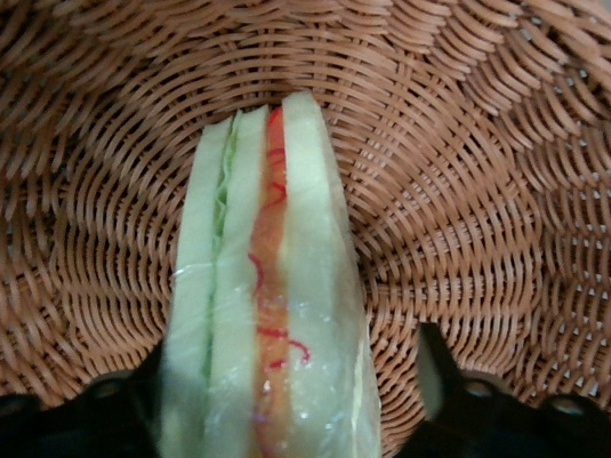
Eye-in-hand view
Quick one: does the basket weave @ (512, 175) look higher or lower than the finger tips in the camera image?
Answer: Higher.
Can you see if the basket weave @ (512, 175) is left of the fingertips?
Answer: No.
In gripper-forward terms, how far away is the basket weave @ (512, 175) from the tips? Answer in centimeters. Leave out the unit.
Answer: 2.5
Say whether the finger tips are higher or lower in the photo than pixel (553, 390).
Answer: Higher.
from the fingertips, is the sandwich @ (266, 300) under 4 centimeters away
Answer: No.
